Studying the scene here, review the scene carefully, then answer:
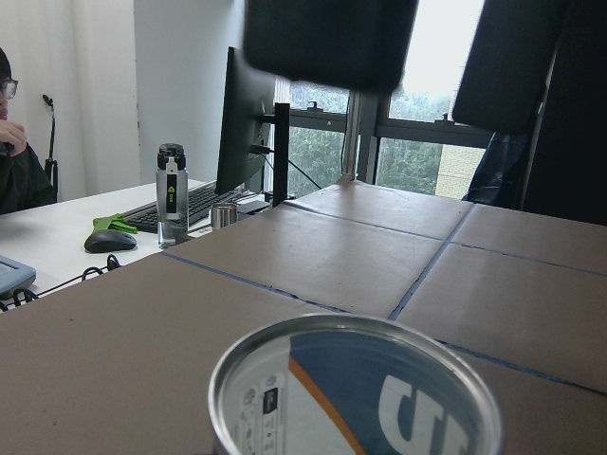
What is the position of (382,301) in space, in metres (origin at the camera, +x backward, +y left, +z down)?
(-0.636, -0.114, 0.104)

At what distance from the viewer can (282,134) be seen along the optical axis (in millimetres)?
1275

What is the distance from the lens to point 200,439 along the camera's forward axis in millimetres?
367

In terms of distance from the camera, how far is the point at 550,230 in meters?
1.064

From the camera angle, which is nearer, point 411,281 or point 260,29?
point 260,29

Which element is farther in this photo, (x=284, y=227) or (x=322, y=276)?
(x=284, y=227)

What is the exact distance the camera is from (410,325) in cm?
57.8

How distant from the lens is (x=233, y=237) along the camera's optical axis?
0.856 meters

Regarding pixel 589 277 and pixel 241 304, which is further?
pixel 589 277

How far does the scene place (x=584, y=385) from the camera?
1.572ft

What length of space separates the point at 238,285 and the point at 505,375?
14.48 inches

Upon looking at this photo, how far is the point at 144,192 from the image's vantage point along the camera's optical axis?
1536 millimetres

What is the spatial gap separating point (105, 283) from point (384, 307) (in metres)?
0.396

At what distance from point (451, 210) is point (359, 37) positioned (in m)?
1.112

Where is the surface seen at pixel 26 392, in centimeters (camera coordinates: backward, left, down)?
(-40.4, 25.6, 15.0)

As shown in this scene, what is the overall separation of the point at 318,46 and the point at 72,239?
108.9 cm

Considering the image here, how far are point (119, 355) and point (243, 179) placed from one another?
2.639ft

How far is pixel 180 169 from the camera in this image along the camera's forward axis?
3.329 ft

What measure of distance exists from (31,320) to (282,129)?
88.8 centimetres

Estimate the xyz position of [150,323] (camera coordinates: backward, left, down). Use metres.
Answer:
(-0.534, 0.186, 0.113)

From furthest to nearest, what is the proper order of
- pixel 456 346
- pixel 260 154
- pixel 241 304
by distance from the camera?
pixel 260 154, pixel 241 304, pixel 456 346

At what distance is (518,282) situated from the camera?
744mm

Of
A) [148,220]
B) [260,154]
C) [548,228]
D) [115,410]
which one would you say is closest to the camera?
[115,410]
